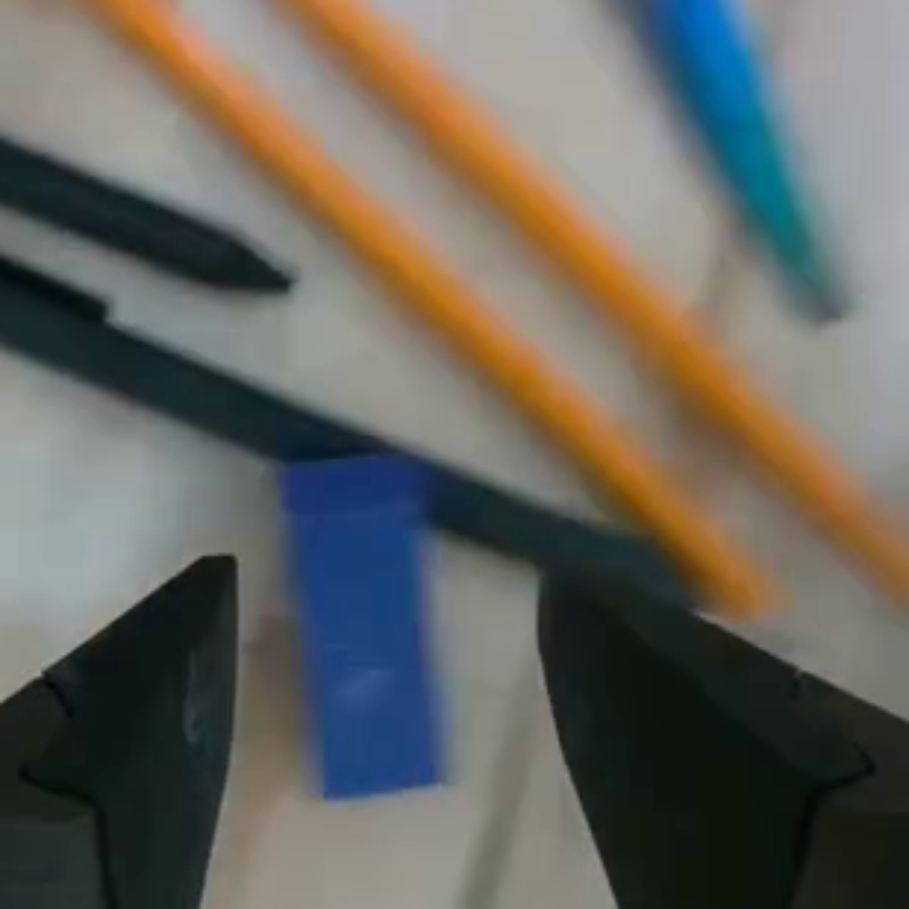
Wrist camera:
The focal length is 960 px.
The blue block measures 1.8 cm across.
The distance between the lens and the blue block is 13.6 cm.
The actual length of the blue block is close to 4.8 cm.
